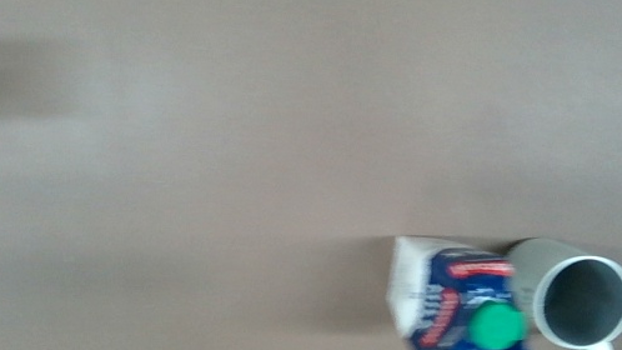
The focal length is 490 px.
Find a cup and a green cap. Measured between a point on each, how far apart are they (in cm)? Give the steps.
Cup: at (576, 294), depth ≈ 47.9 cm
Green cap: at (495, 324), depth ≈ 30.7 cm
Gap across the image ≈ 14.2 cm
Depth gap = 47.9 − 30.7 = 17.2 cm
Total distance = √(gap across the image² + depth gap²) = √(14.2² + 17.2²) = 22.3 cm
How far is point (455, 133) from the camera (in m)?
0.484
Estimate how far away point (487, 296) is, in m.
0.317
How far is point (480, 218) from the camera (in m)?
0.497
